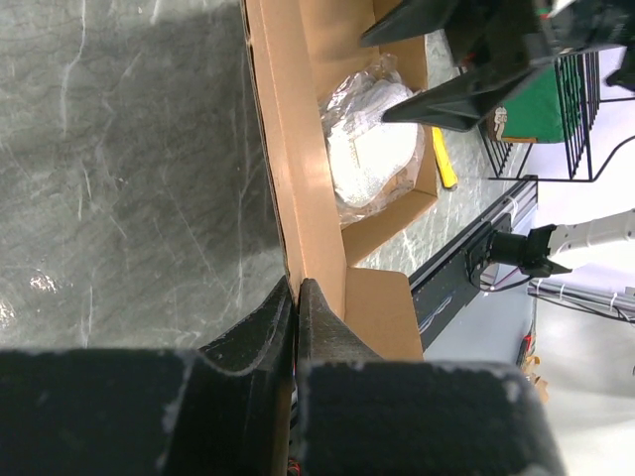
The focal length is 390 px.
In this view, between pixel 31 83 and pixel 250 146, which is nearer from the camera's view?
pixel 31 83

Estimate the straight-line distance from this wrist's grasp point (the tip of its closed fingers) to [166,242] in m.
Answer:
0.202

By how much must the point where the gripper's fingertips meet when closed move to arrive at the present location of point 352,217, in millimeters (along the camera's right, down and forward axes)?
(46, -43, 276)

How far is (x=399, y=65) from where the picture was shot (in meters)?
0.433

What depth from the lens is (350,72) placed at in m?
0.410

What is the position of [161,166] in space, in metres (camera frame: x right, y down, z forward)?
(-0.121, -0.058, 0.301)

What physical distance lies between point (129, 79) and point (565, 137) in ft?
2.012

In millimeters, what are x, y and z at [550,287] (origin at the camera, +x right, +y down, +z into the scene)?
(604, 120, 994)

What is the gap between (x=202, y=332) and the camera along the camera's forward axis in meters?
0.352

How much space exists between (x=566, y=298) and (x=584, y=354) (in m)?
0.303

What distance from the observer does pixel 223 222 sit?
349 millimetres

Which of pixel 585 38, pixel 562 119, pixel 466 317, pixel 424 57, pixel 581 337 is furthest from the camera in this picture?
pixel 581 337

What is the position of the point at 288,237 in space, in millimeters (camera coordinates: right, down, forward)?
(-9, -1, 130)

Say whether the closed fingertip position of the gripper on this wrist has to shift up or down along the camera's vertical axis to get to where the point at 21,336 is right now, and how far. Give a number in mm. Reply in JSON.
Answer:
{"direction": "down", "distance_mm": 46}

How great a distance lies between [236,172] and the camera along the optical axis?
13.76 inches

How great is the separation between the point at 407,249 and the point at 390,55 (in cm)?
26.9

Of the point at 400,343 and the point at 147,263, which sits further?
the point at 147,263

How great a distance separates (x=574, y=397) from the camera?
47.46 inches

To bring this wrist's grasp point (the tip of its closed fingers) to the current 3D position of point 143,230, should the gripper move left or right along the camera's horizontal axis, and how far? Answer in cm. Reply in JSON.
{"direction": "left", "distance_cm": 12.8}

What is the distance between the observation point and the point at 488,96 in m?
0.295

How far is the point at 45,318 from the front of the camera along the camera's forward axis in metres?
0.262

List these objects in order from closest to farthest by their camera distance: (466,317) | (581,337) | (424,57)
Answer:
(424,57)
(466,317)
(581,337)

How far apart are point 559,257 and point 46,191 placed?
0.703 meters

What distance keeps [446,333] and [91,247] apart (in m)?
0.618

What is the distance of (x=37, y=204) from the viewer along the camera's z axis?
0.815 feet

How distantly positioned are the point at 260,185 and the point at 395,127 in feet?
0.497

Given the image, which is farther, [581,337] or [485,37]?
[581,337]
